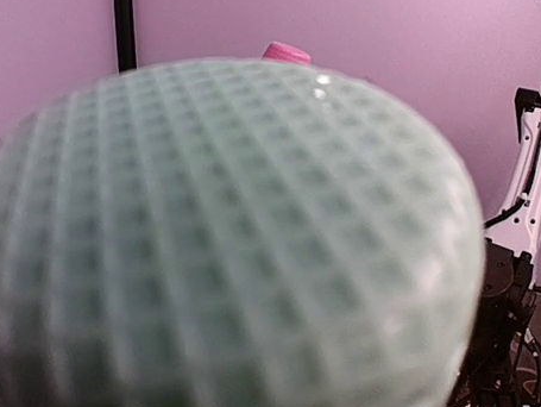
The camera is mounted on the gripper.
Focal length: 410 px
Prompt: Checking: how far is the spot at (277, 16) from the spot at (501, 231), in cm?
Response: approx. 54.9 cm

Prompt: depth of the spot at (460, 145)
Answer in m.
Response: approx. 0.705 m

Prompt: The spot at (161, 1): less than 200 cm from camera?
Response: yes

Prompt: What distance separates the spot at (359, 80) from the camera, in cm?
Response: approx. 71.5 cm

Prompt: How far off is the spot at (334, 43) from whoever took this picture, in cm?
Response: approx. 70.2 cm

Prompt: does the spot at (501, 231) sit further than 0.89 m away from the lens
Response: no

